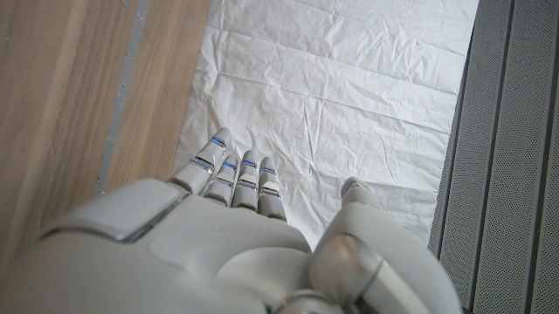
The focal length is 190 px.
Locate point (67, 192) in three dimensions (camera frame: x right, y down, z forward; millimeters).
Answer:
(-202, 28, 188)

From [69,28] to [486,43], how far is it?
1.842m

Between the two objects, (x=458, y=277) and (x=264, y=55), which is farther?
(x=458, y=277)

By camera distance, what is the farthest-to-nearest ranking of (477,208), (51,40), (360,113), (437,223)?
(437,223)
(477,208)
(360,113)
(51,40)

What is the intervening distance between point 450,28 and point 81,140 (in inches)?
38.07

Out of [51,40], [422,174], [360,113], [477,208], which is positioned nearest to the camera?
[51,40]

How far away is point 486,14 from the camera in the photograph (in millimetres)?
1153

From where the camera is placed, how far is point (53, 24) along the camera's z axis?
14.3 centimetres

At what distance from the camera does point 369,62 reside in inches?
23.01

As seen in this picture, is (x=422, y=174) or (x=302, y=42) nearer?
(x=302, y=42)

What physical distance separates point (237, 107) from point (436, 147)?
25.70 inches

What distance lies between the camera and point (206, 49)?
49.6 centimetres

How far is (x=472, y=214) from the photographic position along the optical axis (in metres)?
1.132

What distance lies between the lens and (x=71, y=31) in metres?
0.157

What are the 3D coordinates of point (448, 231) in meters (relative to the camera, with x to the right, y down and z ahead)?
(1.100, 0.412, 1.233)

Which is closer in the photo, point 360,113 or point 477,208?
point 360,113

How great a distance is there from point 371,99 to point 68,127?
0.647 m

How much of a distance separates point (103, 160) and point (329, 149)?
0.491 meters

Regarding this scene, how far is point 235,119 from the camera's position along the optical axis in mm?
504

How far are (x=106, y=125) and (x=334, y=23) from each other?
593mm

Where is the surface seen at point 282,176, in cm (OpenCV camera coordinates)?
(1.9, 3.8, 53.2)

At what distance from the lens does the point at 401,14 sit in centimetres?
59.8

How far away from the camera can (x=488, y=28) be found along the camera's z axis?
1156 mm
